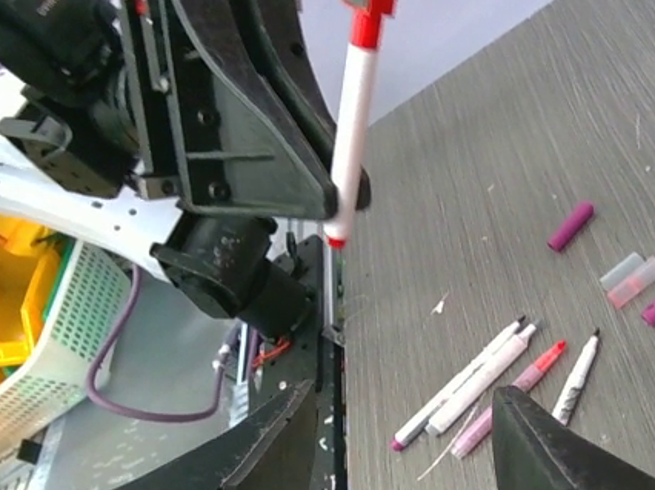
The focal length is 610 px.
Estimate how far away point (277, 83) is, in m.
0.240
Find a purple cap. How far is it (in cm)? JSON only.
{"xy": [578, 217], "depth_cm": 44.1}
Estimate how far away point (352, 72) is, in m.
0.190
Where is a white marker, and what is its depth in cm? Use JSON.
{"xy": [517, 346], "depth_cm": 41.9}
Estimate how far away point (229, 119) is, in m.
0.241
